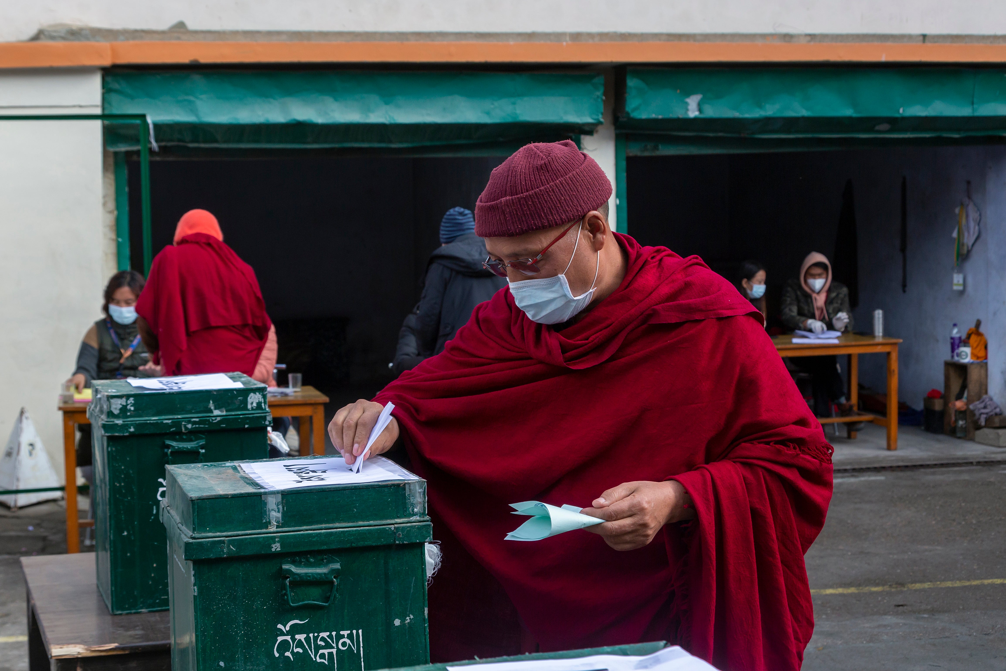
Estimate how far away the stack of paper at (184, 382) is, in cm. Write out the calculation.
Opposite edges: (133, 385), (231, 380)
Physical size ≈ 28.1 cm
Size in the image = √((231 − 133)² + (385 − 380)²) = 98 px
Focal length ≈ 2000 px
Depth = focal length × physical size ÷ size in the image = 2000 × 28.1 ÷ 98 = 573.5 cm
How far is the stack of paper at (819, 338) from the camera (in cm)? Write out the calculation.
Opposite edges: (793, 337), (839, 337)
Physical size ≈ 34.9 cm
Size in the image = 839 − 793 = 46 px
Depth = focal length × physical size ÷ size in the image = 2000 × 34.9 ÷ 46 = 1517.4 cm
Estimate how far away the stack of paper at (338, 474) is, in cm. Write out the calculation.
Opposite edges: (239, 465), (416, 478)
Physical size ≈ 33.4 cm
Size in the image = √((416 − 239)² + (478 − 465)²) = 177 px
Depth = focal length × physical size ÷ size in the image = 2000 × 33.4 ÷ 177 = 377.4 cm
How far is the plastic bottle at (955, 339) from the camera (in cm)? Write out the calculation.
Opposite edges: (954, 323), (954, 358)
Physical size ≈ 28.7 cm
Size in the image = 358 − 323 = 35 px
Depth = focal length × physical size ÷ size in the image = 2000 × 28.7 ÷ 35 = 1640.0 cm
